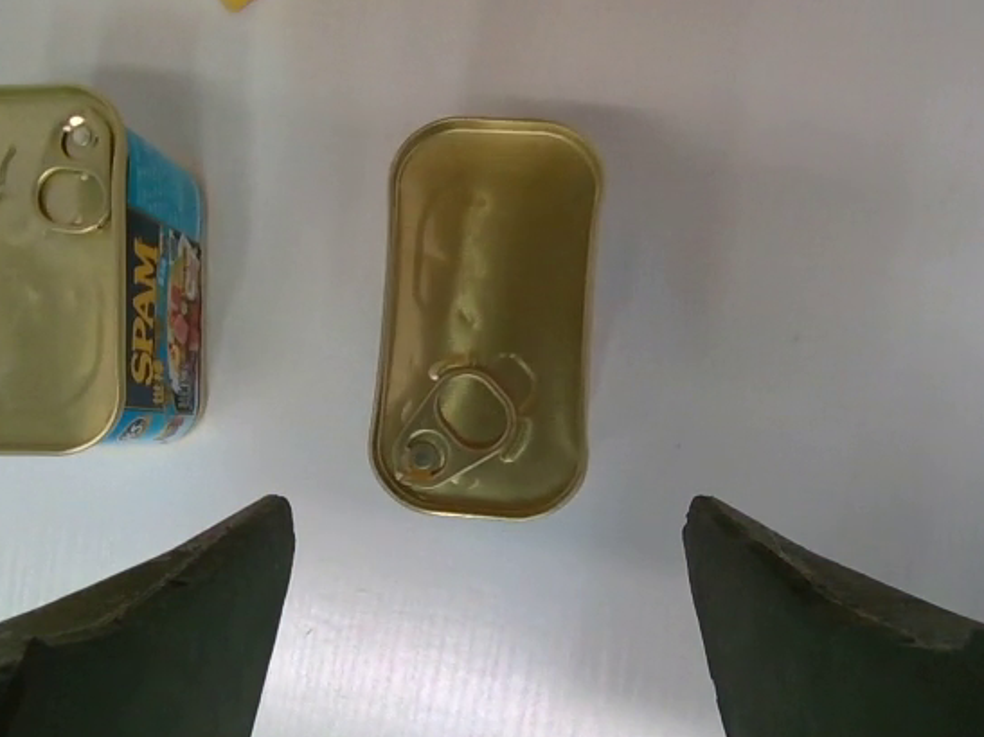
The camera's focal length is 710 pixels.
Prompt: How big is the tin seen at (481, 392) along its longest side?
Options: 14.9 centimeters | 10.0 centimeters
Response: 10.0 centimeters

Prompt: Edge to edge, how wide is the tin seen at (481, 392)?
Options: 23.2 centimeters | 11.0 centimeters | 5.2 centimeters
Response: 5.2 centimeters

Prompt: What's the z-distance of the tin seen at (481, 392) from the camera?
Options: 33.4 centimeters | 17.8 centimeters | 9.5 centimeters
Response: 17.8 centimeters

